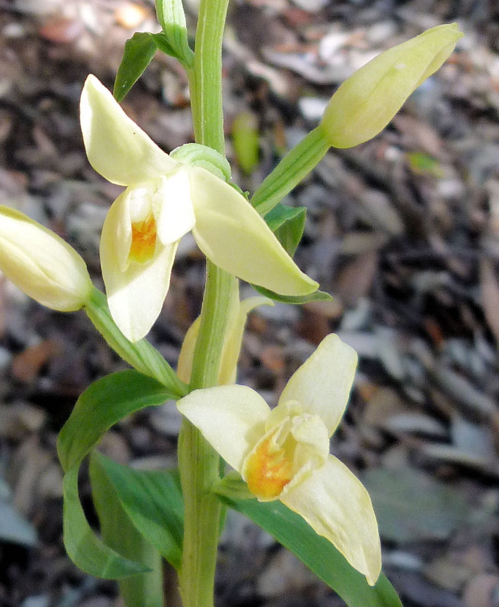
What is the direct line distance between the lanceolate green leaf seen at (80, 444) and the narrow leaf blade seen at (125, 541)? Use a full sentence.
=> Between the lanceolate green leaf seen at (80, 444) and the narrow leaf blade seen at (125, 541), the distance is 3.5 cm.
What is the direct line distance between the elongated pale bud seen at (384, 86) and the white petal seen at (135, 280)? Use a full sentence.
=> Between the elongated pale bud seen at (384, 86) and the white petal seen at (135, 280), the distance is 3.5 cm.
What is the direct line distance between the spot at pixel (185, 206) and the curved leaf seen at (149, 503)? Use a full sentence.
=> Between the spot at pixel (185, 206) and the curved leaf seen at (149, 503), the distance is 5.4 cm.
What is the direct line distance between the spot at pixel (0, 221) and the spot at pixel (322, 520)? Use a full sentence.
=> Between the spot at pixel (0, 221) and the spot at pixel (322, 520), the distance is 4.9 cm.
